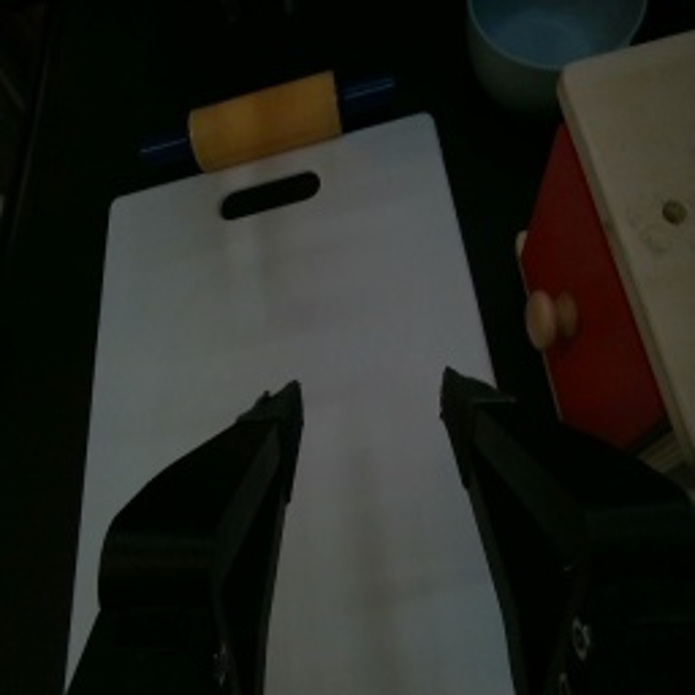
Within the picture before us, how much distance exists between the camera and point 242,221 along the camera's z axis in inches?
12.64

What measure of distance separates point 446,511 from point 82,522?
0.223 meters

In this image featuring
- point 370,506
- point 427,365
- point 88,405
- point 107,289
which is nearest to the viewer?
point 370,506

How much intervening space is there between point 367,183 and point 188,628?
281 mm

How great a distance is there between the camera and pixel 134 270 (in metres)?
0.321

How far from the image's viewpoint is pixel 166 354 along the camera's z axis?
29.3 cm

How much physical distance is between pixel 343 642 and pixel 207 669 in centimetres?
16.8

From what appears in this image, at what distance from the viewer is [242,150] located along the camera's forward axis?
1.045 ft

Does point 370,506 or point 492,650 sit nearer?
point 492,650

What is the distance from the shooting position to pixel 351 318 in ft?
0.926

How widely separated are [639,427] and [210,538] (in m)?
0.166

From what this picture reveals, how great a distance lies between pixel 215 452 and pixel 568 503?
0.242ft

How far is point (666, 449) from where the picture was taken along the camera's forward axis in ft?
0.519

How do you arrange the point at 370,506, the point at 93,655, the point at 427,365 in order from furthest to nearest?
1. the point at 427,365
2. the point at 370,506
3. the point at 93,655

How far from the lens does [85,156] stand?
370 mm

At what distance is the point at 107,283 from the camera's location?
0.321 m

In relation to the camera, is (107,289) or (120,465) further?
(107,289)

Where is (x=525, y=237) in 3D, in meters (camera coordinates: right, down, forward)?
(0.111, -0.053, 0.269)

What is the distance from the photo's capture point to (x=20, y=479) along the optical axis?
0.914ft

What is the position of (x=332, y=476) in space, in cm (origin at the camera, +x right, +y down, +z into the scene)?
(-1.1, 5.6, 25.1)

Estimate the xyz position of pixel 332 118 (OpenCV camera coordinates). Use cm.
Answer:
(-1.3, -12.7, 31.2)

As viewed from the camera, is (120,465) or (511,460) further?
(120,465)

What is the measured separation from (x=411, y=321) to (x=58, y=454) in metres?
0.244
